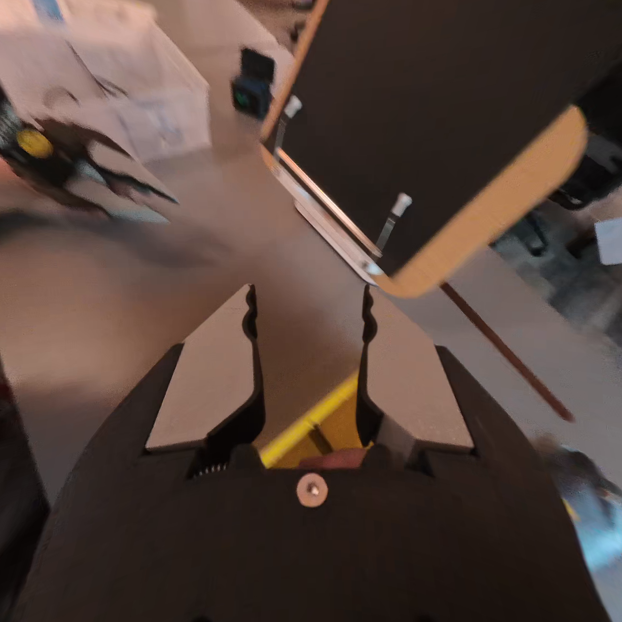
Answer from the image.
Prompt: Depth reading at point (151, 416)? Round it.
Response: 7 cm

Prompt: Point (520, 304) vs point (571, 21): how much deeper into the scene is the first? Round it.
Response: 26 cm

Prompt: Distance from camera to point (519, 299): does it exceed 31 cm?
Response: yes

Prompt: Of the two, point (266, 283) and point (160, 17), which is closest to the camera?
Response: point (266, 283)

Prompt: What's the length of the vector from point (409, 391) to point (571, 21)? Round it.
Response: 35 cm

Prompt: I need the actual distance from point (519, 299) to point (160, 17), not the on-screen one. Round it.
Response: 108 cm

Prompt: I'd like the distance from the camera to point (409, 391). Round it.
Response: 7 cm

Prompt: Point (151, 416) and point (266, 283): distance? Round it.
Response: 35 cm

